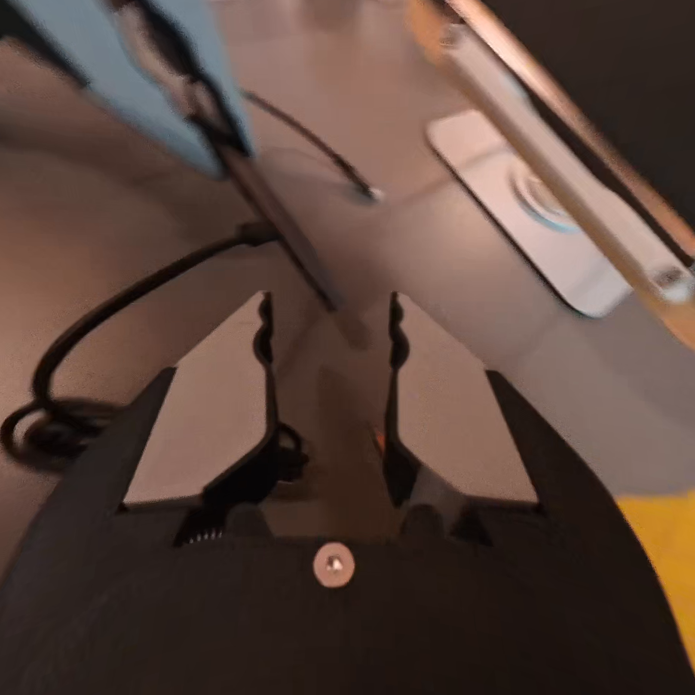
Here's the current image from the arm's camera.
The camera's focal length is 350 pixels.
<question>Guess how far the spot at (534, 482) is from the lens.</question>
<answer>Its depth is about 6.8 cm.</answer>
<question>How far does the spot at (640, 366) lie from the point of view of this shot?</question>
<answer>Around 29.9 cm.</answer>
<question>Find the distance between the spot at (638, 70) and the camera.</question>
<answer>Roughly 18.8 cm from the viewpoint.</answer>
